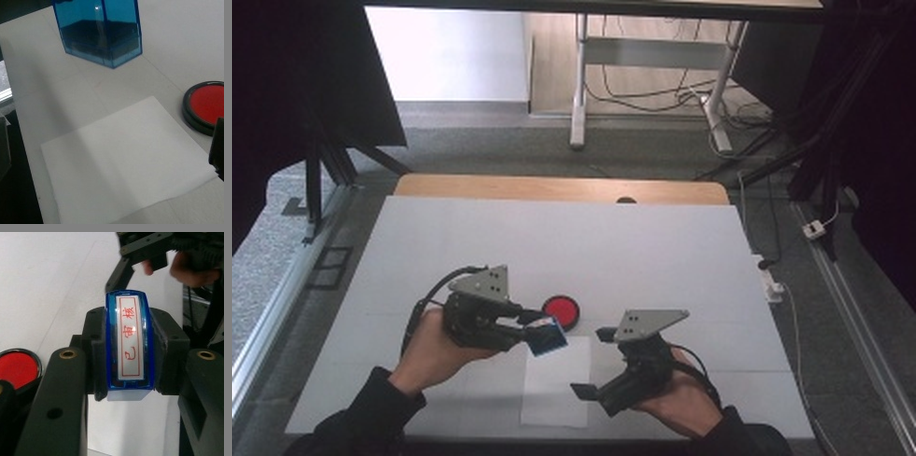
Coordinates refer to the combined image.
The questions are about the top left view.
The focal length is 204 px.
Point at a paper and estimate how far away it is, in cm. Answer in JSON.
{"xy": [126, 163], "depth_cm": 20.4}
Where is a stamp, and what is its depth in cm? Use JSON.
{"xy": [220, 104], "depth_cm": 21.2}
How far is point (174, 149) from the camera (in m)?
0.20
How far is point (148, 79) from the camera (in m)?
0.27
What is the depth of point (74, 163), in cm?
21.4
